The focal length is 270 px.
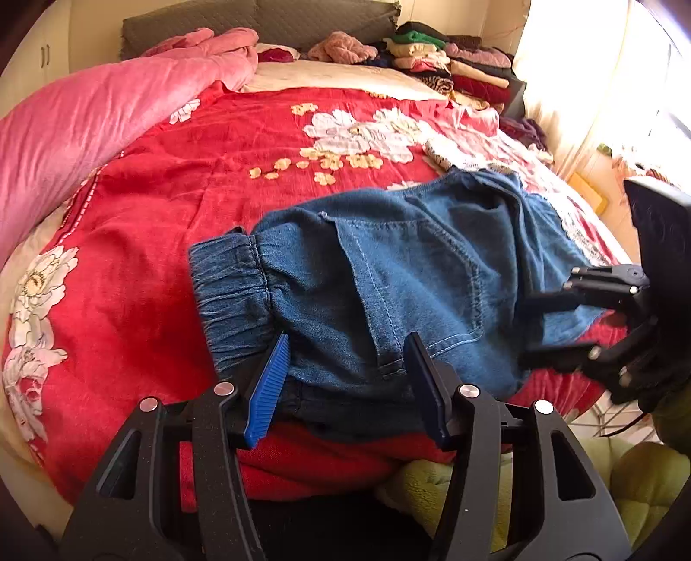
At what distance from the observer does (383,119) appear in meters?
0.430

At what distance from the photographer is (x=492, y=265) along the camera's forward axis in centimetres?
19.8

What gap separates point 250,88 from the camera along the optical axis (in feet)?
2.006

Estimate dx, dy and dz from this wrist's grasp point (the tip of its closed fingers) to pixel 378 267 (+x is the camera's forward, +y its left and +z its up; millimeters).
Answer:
(20, -19, 40)

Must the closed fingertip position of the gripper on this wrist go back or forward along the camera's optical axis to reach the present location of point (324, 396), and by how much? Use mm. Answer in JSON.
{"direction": "back", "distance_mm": 19}

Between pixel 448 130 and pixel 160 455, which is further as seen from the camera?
pixel 448 130

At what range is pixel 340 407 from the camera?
11.2 cm

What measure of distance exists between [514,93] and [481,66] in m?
0.315

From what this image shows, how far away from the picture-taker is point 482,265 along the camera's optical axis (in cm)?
19.2

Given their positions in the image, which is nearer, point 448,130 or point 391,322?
point 391,322

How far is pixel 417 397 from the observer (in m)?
0.089

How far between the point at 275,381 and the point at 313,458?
0.185 ft

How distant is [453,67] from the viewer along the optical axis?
50.28 inches

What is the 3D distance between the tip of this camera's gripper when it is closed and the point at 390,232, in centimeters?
9.4

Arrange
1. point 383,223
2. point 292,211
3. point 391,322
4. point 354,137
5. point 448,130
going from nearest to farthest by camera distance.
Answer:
point 391,322, point 292,211, point 383,223, point 354,137, point 448,130

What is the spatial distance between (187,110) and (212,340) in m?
0.527

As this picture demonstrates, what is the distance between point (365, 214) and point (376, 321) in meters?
0.090

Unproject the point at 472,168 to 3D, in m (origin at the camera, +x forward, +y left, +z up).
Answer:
(0.354, -0.196, 0.166)

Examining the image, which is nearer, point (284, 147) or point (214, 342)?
point (214, 342)

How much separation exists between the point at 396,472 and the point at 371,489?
0.091 feet

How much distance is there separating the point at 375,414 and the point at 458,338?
0.073 metres

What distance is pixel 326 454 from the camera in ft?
0.370

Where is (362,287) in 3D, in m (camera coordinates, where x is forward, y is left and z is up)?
(0.132, -0.008, -0.006)

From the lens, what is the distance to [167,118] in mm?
357

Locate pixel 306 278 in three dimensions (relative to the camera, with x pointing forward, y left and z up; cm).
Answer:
(13.0, 1.9, -0.1)

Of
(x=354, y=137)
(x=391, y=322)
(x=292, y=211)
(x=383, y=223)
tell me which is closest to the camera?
(x=391, y=322)

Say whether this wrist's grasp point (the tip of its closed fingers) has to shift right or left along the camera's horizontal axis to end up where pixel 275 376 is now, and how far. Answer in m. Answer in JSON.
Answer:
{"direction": "left", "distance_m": 0.026}
